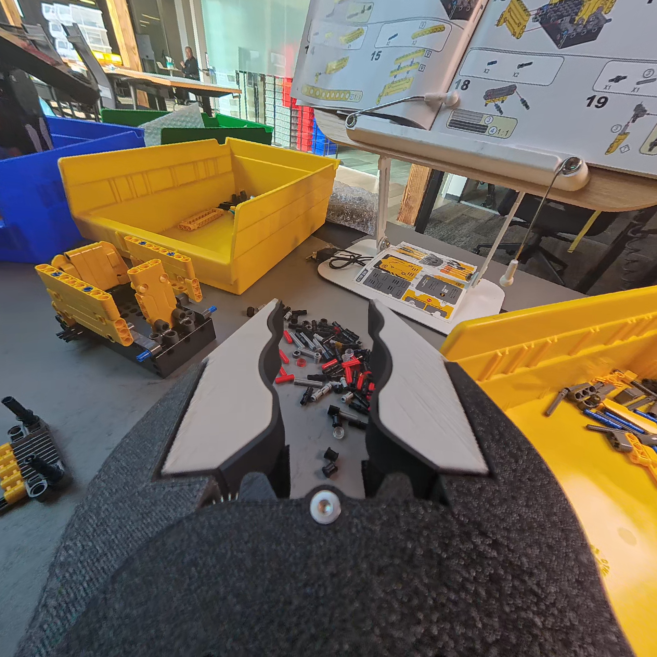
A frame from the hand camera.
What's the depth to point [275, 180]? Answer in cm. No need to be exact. Point [275, 180] sits about 49 cm away.
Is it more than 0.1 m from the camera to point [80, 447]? yes
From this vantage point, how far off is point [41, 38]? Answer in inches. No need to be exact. Around 104 in.
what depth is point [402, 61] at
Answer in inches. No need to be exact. Roughly 9 in from the viewpoint.
